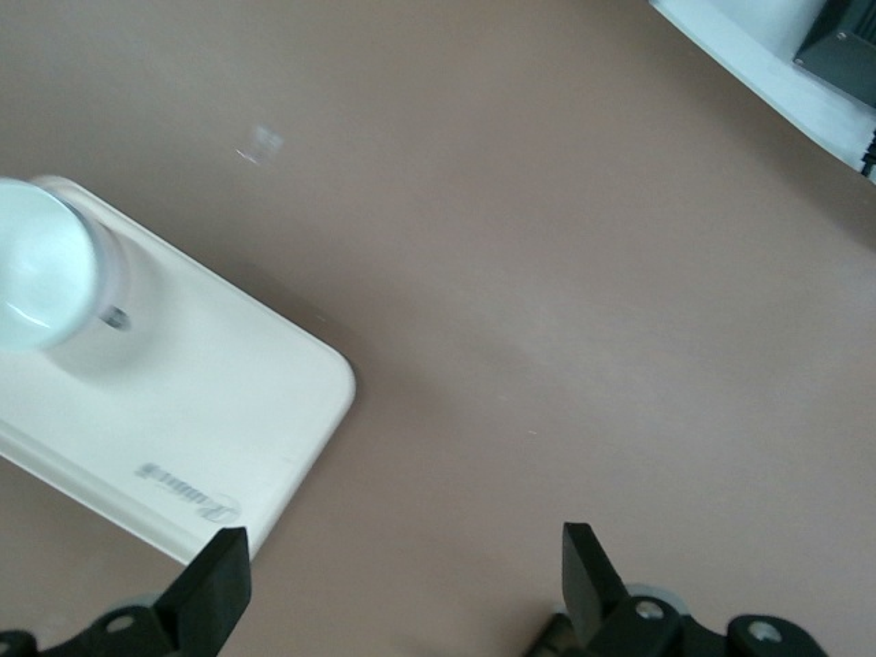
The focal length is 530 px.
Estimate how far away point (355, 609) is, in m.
0.457
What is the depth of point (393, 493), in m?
0.450
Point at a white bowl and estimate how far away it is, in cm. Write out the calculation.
Location: (59, 259)
Endpoints: (58, 199), (58, 342)
Apparent size = 342 - 199 = 143 px
Actual size ≈ 10.8 cm
Distance from the camera = focal length · actual size / apparent size = 530 · 10.8 / 143 = 40.0 cm
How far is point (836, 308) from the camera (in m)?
0.447
